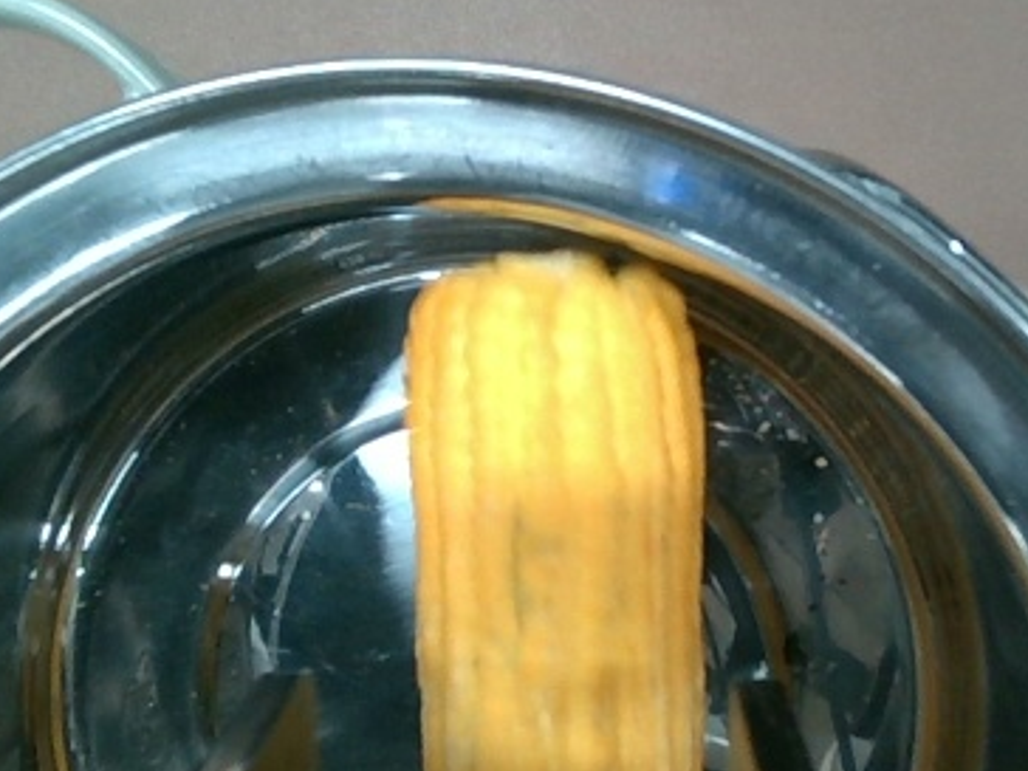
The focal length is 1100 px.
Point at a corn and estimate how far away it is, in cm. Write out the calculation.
Position in the image: (557, 436)
Opposite edges: (420, 637), (700, 627)
Span in pixels = √((700 - 420)² + (637 - 627)²) = 280 px
True span ≈ 4.3 cm
Depth = focal length × true span / span in pixels = 1100 × 4.3 / 280 = 16.9 cm
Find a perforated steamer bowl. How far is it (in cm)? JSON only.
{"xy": [63, 473], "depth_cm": 20.2}
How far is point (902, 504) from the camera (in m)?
0.19
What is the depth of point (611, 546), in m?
0.16
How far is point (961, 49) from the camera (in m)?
0.28
